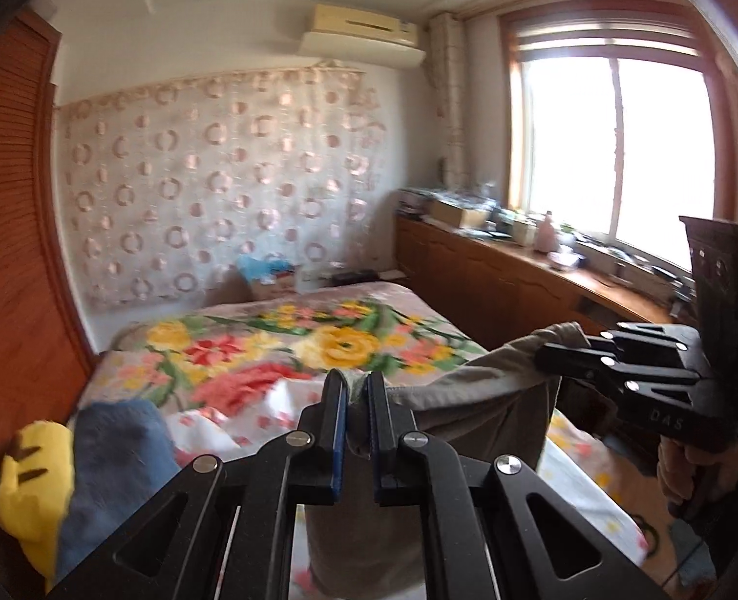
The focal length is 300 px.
Query: Which has the lower depth value, the grey pants at (468, 400) or the surface at (201, 403)? Answer in a sentence.
Result: Between the grey pants at (468, 400) and the surface at (201, 403), the lens is nearest to the grey pants at (468, 400).
Query: Which has the lower depth value, the surface at (434, 109) or the surface at (525, 113)? Answer in a sentence.
Result: Between the surface at (434, 109) and the surface at (525, 113), the lens is nearest to the surface at (525, 113).
Query: Which has the lower depth value, the surface at (254, 208) or the surface at (429, 314)? Answer in a sentence.
Result: Between the surface at (254, 208) and the surface at (429, 314), the lens is nearest to the surface at (429, 314).
Query: How far is the surface at (451, 106) from me, looking through this camera? Tell me briefly.
Result: The surface at (451, 106) is at a depth of 1.70 m.
Query: What's the 3D distance the grey pants at (468, 400) to the surface at (451, 106)? Answer in a sentence.
Result: The direct distance between the grey pants at (468, 400) and the surface at (451, 106) works out to 2.13 m.
Query: What's the camera's distance to the surface at (471, 120)? Answer in a sentence.
Result: Measured from the camera, the surface at (471, 120) is 1.75 m away.
Query: How far is the surface at (525, 113) located from the surface at (201, 403)? Answer in a sentence.
Result: The estimated distance from the surface at (201, 403) to the surface at (525, 113) is 2.15 m.
Query: how far away is the surface at (434, 109) from the surface at (254, 208)
Answer in a sentence.
Result: From the surface at (254, 208) to the surface at (434, 109) it is 1.53 m.
